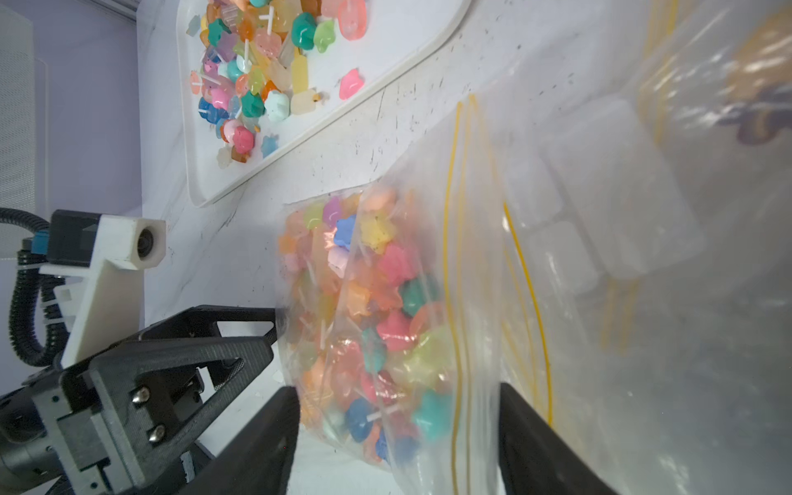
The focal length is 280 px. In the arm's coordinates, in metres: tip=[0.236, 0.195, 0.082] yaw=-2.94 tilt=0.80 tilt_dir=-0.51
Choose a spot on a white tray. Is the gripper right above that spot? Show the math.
White tray: at (411, 26)
Where the gripper would land: (469, 347)
Gap right in the image: about -0.033 m
Gap up in the image: about 0.171 m
Image right, in the arm's axes = (cos(yaw), sin(yaw)) = (cos(-2.94), sin(-2.94)) = (-0.980, -0.200)
Image up, in the arm's axes = (-sin(yaw), cos(yaw)) = (0.200, -0.980)
Move = gap right * image right + gap up * image up = -0.033 * (-0.980, -0.200) + 0.171 * (0.200, -0.980) = (0.067, -0.161) m
Goal = tip + move = (0.236, 0.195) + (0.067, -0.161) = (0.303, 0.034) m
Length of the move = sqrt(0.067^2 + (-0.161)^2) = 0.174 m
Lined up (within 0.02 m)? 0.174 >= 0.02, so no
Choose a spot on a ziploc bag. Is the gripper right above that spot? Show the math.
Ziploc bag: at (650, 232)
Where the gripper would land: (469, 347)
Gap right in the image: about 0.071 m
Gap up in the image: about 0.055 m
Image right, in the arm's axes = (cos(yaw), sin(yaw)) = (cos(-2.94), sin(-2.94)) = (-0.980, -0.200)
Image up, in the arm's axes = (-sin(yaw), cos(yaw)) = (0.200, -0.980)
Move = gap right * image right + gap up * image up = 0.071 * (-0.980, -0.200) + 0.055 * (0.200, -0.980) = (-0.059, -0.068) m
Goal = tip + move = (0.236, 0.195) + (-0.059, -0.068) = (0.177, 0.127) m
Length of the move = sqrt((-0.059)^2 + (-0.068)^2) = 0.090 m
Lined up (within 0.02 m)? 0.090 >= 0.02, so no
